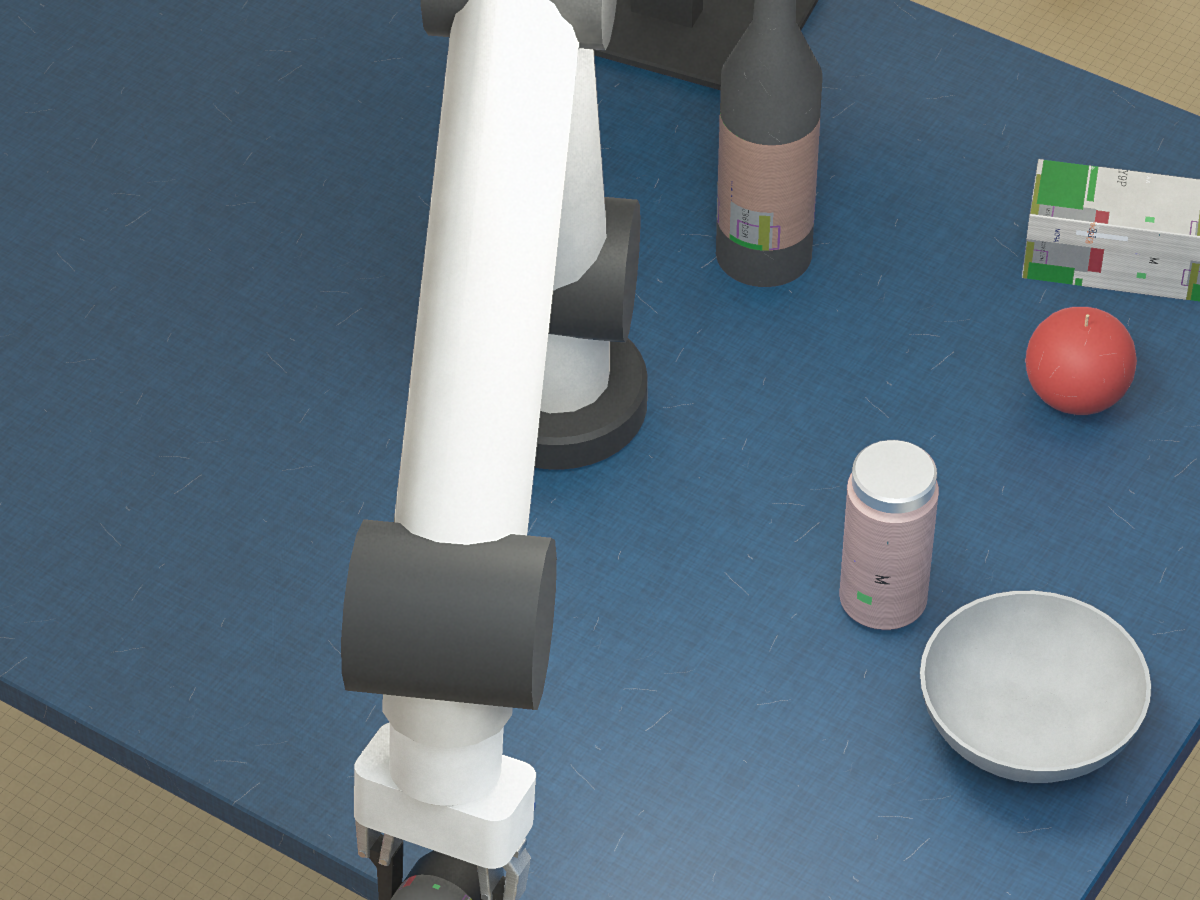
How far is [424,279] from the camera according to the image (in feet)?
6.82

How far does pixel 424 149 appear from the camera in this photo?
2796mm

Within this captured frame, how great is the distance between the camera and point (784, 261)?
267.1 centimetres

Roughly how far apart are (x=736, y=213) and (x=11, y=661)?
0.65 meters

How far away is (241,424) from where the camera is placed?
102.07 inches

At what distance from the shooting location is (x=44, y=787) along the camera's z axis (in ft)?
11.42

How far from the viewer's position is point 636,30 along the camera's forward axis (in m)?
2.88

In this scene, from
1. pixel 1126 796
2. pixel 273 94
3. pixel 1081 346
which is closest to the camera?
pixel 1126 796

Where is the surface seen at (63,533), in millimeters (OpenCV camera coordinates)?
(-393, 61, 2520)

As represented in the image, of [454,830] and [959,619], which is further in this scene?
[959,619]

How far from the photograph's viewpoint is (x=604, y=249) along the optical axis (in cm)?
244.0

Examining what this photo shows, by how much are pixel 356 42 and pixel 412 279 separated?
286 mm

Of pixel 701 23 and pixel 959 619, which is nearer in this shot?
pixel 959 619

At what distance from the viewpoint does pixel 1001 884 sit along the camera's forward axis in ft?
7.58

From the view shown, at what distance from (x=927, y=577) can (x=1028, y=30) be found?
1.94m

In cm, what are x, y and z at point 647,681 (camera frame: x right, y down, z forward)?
(3.3, 16.3, 242.6)

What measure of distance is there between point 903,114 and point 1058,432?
366 millimetres
